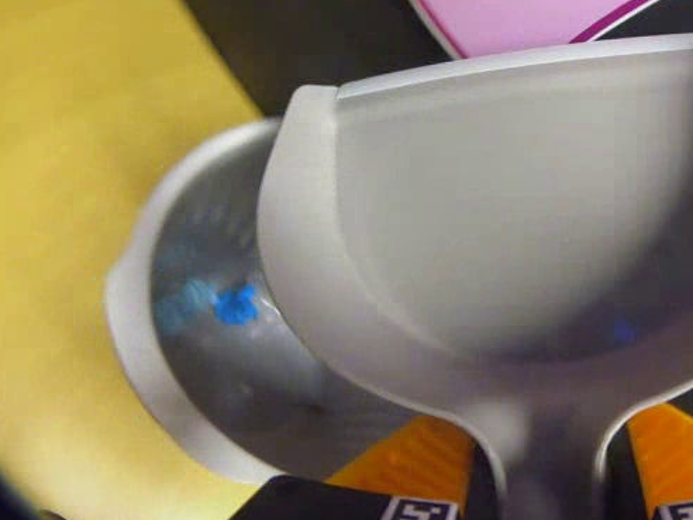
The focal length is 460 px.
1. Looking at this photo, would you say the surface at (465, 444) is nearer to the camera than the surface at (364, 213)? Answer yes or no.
Yes
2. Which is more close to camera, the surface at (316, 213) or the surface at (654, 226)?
Of the surface at (316, 213) and the surface at (654, 226), the camera is closer to the surface at (654, 226).
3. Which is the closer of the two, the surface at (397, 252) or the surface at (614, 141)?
In the comparison between the surface at (397, 252) and the surface at (614, 141), the closer to the camera is the surface at (614, 141).
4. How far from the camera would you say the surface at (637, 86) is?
Relative to the camera, the surface at (637, 86) sits at a depth of 12.0 cm.
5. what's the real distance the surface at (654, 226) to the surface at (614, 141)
Straight-line distance, the surface at (654, 226) to the surface at (614, 141): 3.7 cm.
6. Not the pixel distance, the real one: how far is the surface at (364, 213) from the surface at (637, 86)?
Straight-line distance, the surface at (364, 213) to the surface at (637, 86): 11.6 cm.
